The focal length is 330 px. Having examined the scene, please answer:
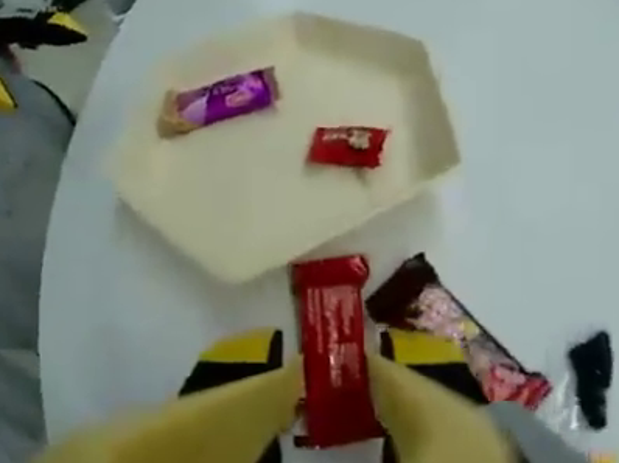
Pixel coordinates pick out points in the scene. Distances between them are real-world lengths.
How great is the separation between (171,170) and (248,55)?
0.380 feet

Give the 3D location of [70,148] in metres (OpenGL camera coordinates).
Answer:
(-0.224, 0.067, -0.238)

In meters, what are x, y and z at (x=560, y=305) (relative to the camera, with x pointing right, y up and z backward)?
(0.127, -0.043, -0.129)

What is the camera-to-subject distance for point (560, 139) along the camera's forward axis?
175 mm

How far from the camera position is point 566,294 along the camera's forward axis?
0.130m

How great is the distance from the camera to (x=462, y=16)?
0.264 m

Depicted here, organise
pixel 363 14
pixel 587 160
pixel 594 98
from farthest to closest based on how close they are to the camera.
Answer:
pixel 363 14
pixel 594 98
pixel 587 160

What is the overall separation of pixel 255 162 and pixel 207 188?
0.033 metres

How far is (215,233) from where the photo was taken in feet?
0.563

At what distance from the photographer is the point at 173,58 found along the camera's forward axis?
21.4 centimetres

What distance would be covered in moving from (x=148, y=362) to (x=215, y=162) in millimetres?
126

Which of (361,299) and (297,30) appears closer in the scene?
(361,299)

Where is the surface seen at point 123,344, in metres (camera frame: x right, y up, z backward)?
(-0.102, -0.065, -0.151)

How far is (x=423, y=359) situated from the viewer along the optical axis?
9.0 centimetres

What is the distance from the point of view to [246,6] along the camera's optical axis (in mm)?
319

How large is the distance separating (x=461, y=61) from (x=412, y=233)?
172 millimetres

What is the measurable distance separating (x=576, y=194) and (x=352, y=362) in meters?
0.169

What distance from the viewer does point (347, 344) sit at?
12.6cm

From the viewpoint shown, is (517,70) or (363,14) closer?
(517,70)

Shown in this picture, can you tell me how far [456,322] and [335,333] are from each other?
0.051m

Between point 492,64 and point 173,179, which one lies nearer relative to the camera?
point 173,179

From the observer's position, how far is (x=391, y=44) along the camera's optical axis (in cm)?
19.9

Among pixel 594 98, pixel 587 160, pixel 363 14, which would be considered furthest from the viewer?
pixel 363 14
